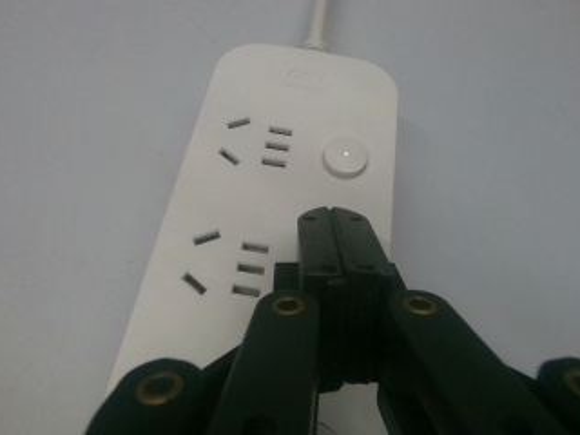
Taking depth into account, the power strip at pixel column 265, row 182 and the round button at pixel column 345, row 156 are 3 cm apart.
